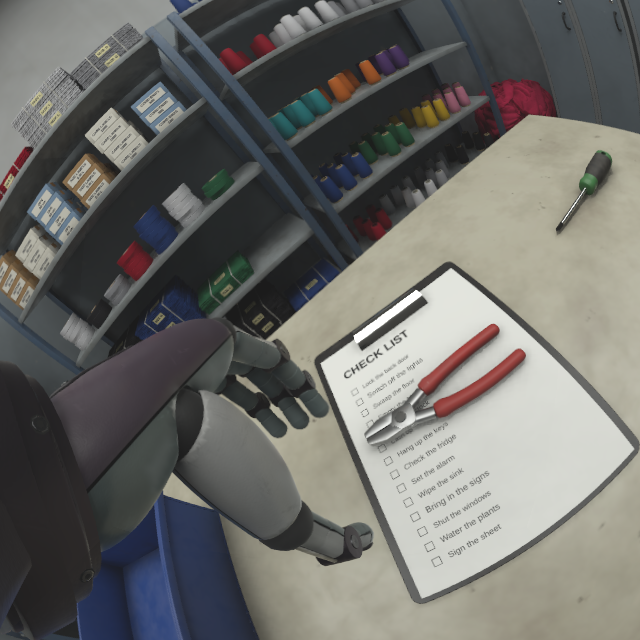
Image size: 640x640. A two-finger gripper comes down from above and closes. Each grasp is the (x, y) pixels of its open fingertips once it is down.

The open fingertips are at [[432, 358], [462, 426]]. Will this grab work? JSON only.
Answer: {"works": true}

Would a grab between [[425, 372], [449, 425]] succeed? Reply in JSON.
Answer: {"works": true}

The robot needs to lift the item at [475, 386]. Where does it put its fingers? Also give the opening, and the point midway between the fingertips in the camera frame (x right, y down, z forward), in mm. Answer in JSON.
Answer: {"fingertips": [[426, 369], [462, 421]], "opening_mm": 70, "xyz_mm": [119, 71, 272]}

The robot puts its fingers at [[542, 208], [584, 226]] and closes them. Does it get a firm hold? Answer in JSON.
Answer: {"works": false, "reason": "off_balance"}

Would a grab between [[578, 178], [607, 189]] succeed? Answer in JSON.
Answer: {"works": true}

